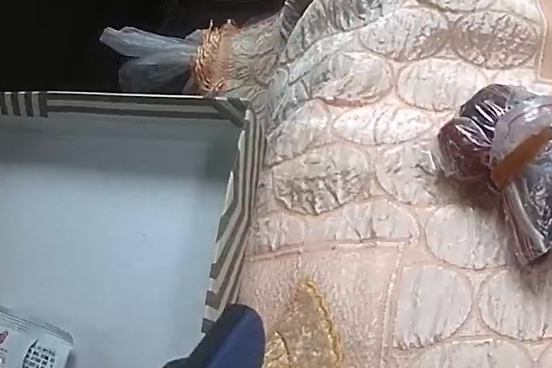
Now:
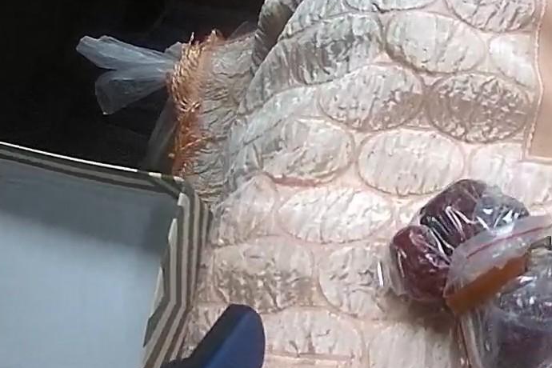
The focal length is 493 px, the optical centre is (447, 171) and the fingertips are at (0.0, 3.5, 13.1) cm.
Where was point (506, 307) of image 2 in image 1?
[545, 163]
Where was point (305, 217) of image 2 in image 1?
[358, 127]
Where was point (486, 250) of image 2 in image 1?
[522, 117]
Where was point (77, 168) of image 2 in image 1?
[139, 106]
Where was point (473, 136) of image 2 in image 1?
[492, 63]
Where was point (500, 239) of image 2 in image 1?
[532, 108]
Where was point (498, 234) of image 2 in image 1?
[530, 105]
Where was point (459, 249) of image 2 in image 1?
[498, 125]
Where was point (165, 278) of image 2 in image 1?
[234, 183]
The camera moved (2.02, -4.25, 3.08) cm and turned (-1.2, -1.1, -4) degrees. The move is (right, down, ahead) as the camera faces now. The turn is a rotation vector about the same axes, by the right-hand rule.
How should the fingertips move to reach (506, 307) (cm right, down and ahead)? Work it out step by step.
In image 1: (545, 163)
Lens distortion: small
With the camera's turn undone = (545, 163) rotated by (1.2, 1.1, 4) degrees = (556, 160)
Shift in y = 160 - 307 = -147 px
Pixels from centre = 160 - 171 = -11 px
Depth = (focal length · move down - pixels from centre · move ahead) / shift = (493 · (-4.25) - (-11) · 3.08) / (-147) = (-2095.25 - (-33.88)) / (-147) = -2061.37 / (-147) = 14.0 cm
Right of the camera ≈ 1.8 cm
Down from the camera ≈ 4.0 cm
From the fingertips = (right, down, depth) - fingertips = (1.8, 4.0, 14.0) - (0.0, 3.5, 13.1) = (1.8, 0.5, 0.9) cm
Would closing now pinch that exact spot? maybe
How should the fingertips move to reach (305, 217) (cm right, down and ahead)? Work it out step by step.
In image 1: (358, 127)
Lens distortion: small
With the camera's turn undone = (358, 127) rotated by (1.2, 1.1, 4) degrees = (371, 111)
Shift in y = 111 - 217 = -106 px
Pixels from centre = 111 - 171 = -60 px
Depth = (focal length · move down - pixels from centre · move ahead) / shift = (493 · (-4.25) - (-60) · 3.08) / (-106) = (-2095.25 - (-184.8)) / (-106) = -1910.45 / (-106) = 18.0 cm
Right of the camera ≈ -5.4 cm
Down from the camera ≈ 1.7 cm
From the fingertips = (right, down, depth) - fingertips = (-5.4, 1.7, 18.0) - (0.0, 3.5, 13.1) = (-5.4, -1.8, 4.9) cm
Would closing now pinch that exact spot? no
